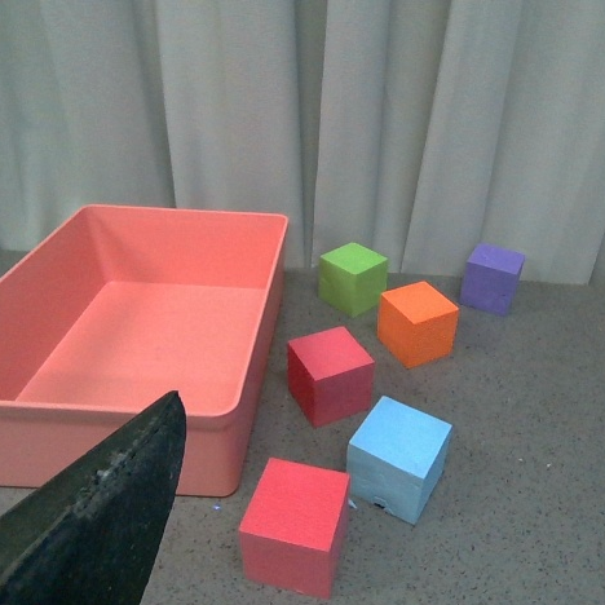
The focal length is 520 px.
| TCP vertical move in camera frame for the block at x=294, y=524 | down |
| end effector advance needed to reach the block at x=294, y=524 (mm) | 136 |
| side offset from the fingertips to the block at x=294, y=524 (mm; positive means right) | -45 |
